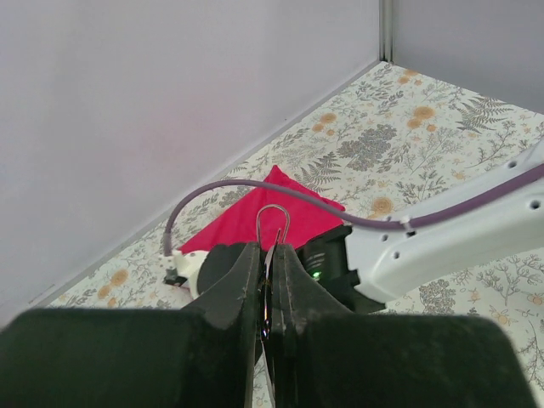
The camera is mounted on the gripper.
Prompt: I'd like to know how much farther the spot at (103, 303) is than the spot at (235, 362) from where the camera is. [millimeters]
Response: 635 millimetres

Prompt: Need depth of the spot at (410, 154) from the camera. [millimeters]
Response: 690 millimetres

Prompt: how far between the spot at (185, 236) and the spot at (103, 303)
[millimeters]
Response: 218 millimetres

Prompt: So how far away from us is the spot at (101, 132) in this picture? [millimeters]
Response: 613 millimetres

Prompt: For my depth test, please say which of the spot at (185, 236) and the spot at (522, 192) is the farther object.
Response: The spot at (185, 236)

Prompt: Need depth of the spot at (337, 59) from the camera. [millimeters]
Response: 859 millimetres

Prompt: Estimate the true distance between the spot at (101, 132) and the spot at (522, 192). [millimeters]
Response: 642 millimetres

